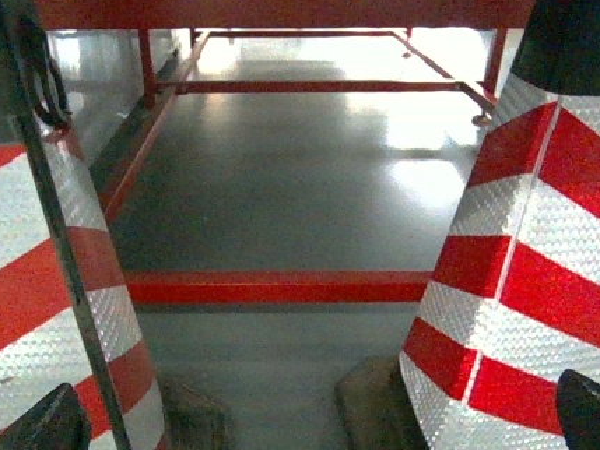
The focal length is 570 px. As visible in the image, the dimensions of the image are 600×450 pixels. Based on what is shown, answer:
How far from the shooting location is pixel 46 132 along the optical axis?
0.431 meters

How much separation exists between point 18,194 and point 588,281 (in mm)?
533

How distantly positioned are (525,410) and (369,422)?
23.5cm

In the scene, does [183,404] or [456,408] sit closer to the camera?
[456,408]

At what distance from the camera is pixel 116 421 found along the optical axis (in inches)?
19.86

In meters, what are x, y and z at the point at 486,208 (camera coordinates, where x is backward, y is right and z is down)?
(-0.608, 0.194, -0.016)

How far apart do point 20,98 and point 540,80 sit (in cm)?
44.0

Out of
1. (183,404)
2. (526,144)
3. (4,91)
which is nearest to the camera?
(4,91)

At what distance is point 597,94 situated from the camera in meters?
0.518

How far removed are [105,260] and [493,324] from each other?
0.393m

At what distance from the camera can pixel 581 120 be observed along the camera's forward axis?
0.524 m

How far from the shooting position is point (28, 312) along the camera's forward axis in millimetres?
444

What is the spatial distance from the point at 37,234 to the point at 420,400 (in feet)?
1.635

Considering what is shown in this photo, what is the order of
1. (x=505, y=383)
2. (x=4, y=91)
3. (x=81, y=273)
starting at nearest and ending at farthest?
(x=4, y=91), (x=81, y=273), (x=505, y=383)

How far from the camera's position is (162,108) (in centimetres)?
184.7

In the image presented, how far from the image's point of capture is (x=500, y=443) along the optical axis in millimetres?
636

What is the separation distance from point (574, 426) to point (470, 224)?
0.551 metres

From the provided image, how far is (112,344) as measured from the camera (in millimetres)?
502

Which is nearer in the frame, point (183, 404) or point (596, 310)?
point (596, 310)

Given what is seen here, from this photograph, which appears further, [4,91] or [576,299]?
[576,299]

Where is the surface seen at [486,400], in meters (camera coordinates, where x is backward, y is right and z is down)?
(-0.615, 0.203, 0.193)

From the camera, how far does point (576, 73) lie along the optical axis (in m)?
0.511

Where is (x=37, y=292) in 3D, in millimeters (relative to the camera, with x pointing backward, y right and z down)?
(-441, -211, 54)
